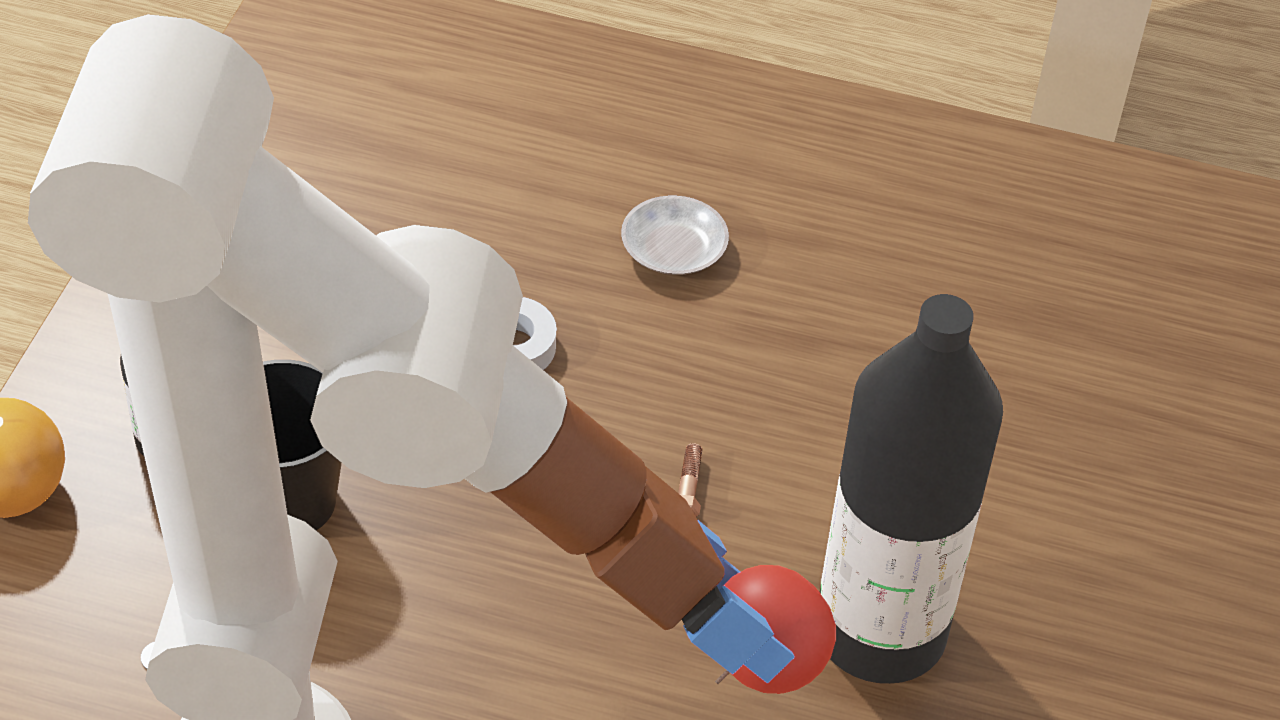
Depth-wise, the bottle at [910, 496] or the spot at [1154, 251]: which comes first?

the bottle at [910, 496]

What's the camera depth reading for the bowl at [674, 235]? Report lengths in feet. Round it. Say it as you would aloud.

six feet

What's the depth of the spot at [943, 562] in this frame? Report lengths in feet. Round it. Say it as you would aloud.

five feet

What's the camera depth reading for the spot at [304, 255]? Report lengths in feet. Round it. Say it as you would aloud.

four feet

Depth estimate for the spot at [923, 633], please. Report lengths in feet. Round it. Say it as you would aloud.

five feet

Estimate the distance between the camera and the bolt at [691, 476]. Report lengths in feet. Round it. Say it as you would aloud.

five feet

